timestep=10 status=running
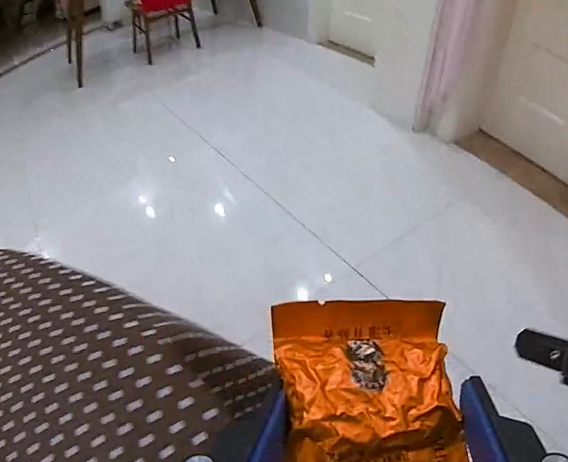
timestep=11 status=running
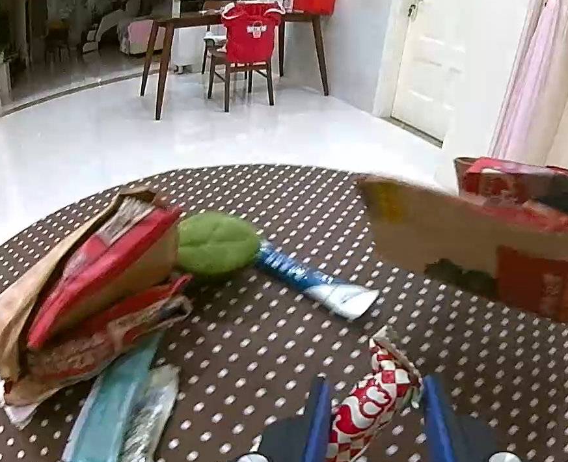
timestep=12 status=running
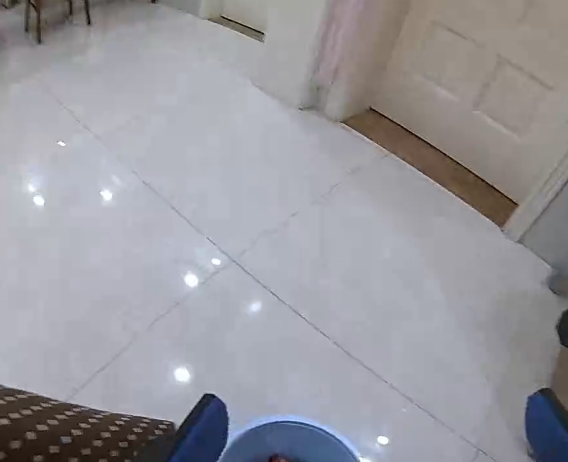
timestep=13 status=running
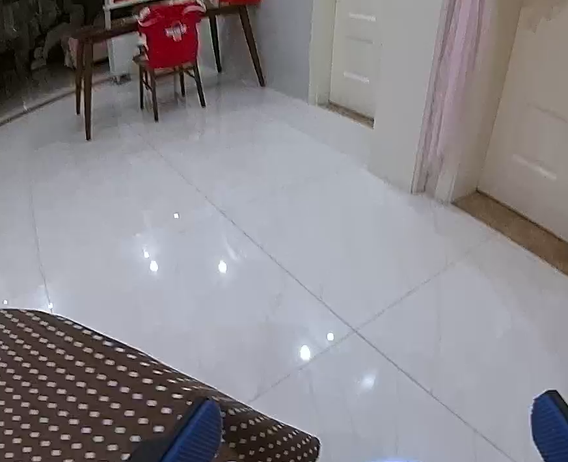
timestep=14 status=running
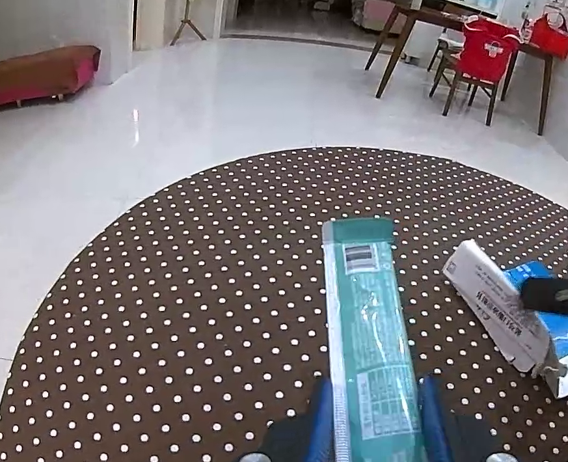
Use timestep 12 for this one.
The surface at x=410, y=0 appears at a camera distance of 53.9 in.
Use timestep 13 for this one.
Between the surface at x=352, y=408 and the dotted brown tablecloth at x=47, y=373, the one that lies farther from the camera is the surface at x=352, y=408.
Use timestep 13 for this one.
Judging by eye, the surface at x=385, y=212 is 64.0 in from the camera.
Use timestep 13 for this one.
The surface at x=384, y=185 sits 71.4 in from the camera.
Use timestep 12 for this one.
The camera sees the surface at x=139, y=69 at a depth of 69.7 in.
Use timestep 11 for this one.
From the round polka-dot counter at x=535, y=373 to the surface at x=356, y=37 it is 122.0 in.
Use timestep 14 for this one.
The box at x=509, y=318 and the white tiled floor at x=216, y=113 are 89.8 in apart.
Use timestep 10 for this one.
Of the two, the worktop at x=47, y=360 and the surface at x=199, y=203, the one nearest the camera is the worktop at x=47, y=360.
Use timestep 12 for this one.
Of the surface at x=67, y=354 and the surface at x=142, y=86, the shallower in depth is the surface at x=67, y=354.
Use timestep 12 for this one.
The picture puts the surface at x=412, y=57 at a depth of 59.0 in.
